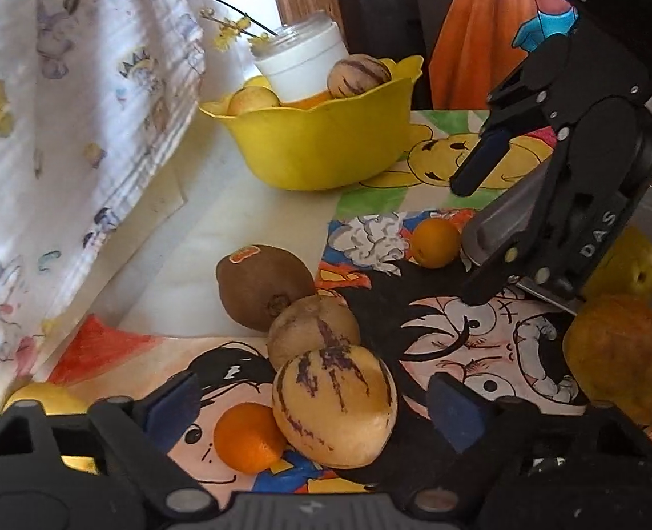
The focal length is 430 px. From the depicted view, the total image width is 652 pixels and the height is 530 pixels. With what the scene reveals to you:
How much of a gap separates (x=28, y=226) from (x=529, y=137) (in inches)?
19.10

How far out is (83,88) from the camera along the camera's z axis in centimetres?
24.0

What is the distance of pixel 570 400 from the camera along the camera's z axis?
0.175 m

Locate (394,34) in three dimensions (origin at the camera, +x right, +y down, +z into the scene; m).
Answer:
(0.121, -0.402, 0.656)

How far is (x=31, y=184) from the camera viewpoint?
18.6cm

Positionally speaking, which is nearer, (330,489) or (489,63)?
(330,489)

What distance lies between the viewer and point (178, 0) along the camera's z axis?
323 mm

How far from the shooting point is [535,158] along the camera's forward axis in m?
0.393

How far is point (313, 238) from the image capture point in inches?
13.44

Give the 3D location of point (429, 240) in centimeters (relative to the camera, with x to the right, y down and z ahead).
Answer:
(6.7, -1.6, 26.9)

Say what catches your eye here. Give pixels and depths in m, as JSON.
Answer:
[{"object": "striped melon", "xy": [335, 404], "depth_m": 0.154}]

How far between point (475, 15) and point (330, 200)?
503 millimetres

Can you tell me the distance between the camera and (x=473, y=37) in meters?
0.634

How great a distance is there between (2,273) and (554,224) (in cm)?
25.5

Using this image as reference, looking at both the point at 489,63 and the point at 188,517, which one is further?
the point at 489,63

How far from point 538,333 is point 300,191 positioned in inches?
10.68

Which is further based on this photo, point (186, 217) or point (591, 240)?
point (186, 217)

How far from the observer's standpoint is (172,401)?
0.115m
